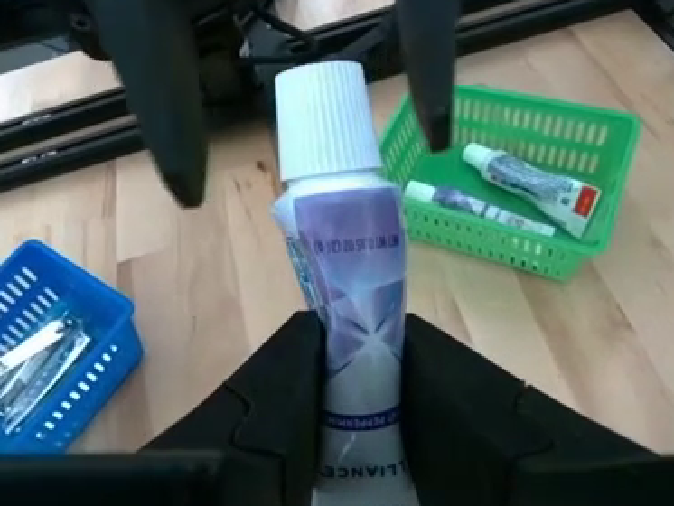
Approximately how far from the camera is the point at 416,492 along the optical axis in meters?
0.09

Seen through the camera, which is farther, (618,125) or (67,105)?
(67,105)

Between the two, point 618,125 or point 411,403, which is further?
point 618,125

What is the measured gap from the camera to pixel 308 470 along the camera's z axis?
8.2 cm

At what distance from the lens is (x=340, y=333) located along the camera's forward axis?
0.09m

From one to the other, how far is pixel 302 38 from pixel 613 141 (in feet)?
0.90

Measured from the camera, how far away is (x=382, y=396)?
0.302 feet

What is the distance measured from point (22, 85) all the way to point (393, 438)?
636 mm

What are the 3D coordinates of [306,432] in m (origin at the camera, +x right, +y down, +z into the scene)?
(-0.004, 0.024, 0.078)

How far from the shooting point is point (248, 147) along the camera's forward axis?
493 mm

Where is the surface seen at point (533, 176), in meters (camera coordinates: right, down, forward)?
(0.131, -0.051, 0.397)

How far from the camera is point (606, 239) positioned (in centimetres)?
32.8

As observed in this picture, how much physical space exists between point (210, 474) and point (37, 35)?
0.17 metres

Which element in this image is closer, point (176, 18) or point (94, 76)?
point (176, 18)

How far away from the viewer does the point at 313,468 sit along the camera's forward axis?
0.09 meters

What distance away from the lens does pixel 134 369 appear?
39.0cm

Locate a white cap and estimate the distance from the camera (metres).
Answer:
[318, 107], 0.090 metres

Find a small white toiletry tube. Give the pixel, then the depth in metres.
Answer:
(338, 246), 0.088 metres

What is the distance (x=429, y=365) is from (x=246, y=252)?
1.173 feet
